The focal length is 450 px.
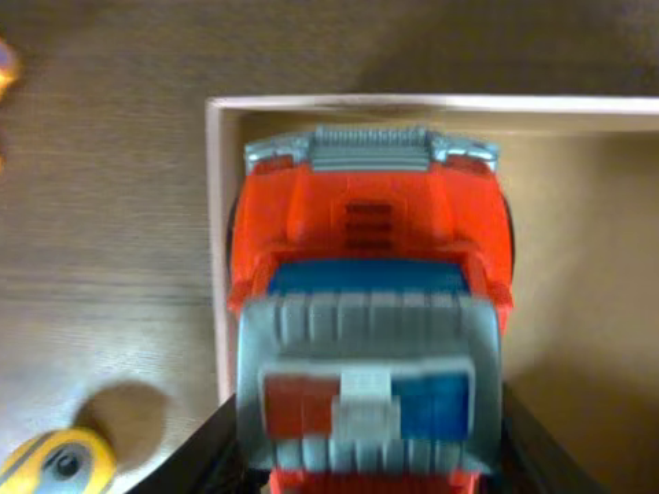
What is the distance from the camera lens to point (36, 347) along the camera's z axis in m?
0.282

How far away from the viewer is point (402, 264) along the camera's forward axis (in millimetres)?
73

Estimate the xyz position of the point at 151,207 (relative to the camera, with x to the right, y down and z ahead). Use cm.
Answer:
(-9.5, -2.1, 24.5)

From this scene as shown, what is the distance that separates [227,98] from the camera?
0.222m

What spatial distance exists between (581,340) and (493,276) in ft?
0.536

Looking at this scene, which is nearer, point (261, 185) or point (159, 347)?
point (261, 185)

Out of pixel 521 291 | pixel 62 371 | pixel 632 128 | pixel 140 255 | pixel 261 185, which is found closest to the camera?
pixel 261 185

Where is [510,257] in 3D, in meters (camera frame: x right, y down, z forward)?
(0.034, 0.002, 0.081)

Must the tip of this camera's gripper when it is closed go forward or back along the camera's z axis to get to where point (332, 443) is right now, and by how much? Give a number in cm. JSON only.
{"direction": "back", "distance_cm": 2.7}

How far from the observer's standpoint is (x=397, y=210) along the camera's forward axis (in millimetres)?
78

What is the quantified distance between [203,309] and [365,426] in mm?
199

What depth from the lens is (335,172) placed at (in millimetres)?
82

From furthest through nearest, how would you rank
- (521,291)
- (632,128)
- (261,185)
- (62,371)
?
(62,371), (521,291), (632,128), (261,185)

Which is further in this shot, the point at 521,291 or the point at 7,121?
the point at 7,121

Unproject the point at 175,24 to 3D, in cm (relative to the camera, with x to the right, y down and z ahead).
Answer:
(-7.5, -11.0, 22.1)

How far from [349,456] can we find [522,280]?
0.166 meters

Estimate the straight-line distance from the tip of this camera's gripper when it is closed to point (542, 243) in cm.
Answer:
14.7

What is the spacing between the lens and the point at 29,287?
0.274m

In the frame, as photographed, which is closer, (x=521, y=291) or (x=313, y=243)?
(x=313, y=243)

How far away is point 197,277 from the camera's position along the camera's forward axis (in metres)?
0.247

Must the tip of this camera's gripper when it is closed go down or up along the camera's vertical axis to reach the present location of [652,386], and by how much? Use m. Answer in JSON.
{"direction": "down", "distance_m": 0.032}

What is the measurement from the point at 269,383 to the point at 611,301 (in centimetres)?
19.4

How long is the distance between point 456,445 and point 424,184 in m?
0.043

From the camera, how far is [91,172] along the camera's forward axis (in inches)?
9.80

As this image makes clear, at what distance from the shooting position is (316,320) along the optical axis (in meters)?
0.066

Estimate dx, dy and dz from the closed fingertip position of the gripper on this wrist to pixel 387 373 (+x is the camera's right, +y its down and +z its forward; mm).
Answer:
(3, -16, -31)

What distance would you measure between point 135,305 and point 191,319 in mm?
35
